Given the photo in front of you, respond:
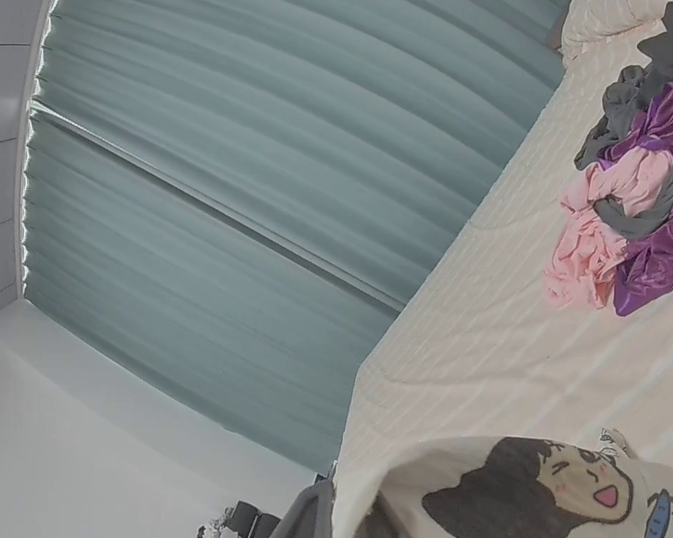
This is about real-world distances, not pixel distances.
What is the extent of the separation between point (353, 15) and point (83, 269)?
2.250 meters

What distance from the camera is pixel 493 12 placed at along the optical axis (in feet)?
4.277

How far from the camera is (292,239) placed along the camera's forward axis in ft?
5.982

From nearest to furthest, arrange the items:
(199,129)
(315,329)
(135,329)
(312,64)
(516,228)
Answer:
1. (516,228)
2. (312,64)
3. (199,129)
4. (315,329)
5. (135,329)

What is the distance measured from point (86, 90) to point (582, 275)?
7.778 ft

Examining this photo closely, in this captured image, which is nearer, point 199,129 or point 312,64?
point 312,64

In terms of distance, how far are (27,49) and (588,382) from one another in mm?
2835

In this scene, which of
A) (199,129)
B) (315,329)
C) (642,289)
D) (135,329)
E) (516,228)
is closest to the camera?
(642,289)

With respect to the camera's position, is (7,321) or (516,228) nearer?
(516,228)

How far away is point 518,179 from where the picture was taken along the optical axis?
3.401 feet

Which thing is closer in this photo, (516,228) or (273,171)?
(516,228)

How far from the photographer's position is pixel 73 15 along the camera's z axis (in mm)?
1542

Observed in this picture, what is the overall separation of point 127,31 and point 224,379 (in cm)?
215.9

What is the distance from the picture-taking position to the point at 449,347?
0.896 m

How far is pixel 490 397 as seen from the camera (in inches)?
24.06

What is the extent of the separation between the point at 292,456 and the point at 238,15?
2.794m

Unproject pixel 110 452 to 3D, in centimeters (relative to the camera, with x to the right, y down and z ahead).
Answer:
(-165.7, 132.0, 221.1)

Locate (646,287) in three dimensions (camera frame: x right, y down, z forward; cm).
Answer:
(38.6, 1.6, 37.4)

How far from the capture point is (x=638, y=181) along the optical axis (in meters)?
0.408

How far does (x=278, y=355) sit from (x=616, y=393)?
197.6 cm

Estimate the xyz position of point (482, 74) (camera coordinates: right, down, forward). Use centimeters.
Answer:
(60.6, -81.8, 138.9)

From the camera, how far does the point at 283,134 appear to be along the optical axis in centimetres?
164.3

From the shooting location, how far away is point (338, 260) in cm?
183.7
